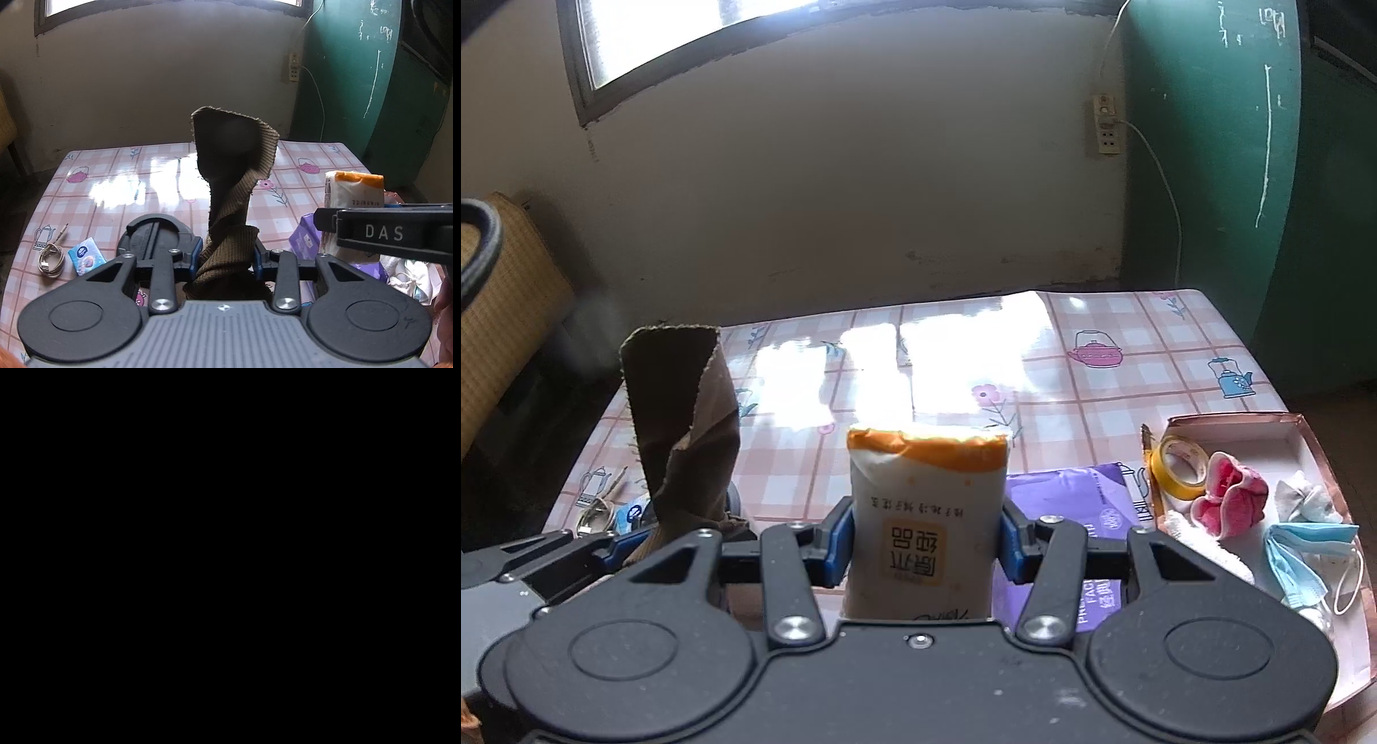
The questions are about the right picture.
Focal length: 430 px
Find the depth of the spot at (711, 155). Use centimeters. Estimated at 81.5 centimeters.
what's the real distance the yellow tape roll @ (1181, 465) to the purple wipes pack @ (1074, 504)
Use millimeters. I'd say 149 millimeters.
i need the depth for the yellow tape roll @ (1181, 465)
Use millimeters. Estimated at 320 millimeters.
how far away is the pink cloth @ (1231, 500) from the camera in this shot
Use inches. Roughly 9.7 inches from the viewpoint.
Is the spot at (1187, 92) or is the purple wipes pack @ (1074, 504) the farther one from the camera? The spot at (1187, 92), it's more distant.
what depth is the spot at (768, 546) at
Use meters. 0.085 meters.
